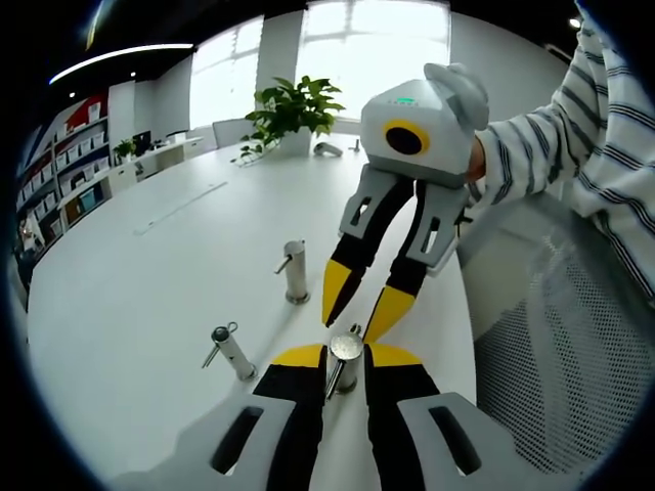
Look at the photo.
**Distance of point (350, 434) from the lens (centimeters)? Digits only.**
11.8

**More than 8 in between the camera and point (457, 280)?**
yes

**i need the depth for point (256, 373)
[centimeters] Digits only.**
15.1

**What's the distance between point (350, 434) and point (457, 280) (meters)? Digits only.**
0.233

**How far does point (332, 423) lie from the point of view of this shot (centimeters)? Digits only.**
12.4

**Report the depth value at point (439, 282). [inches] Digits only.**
10.3

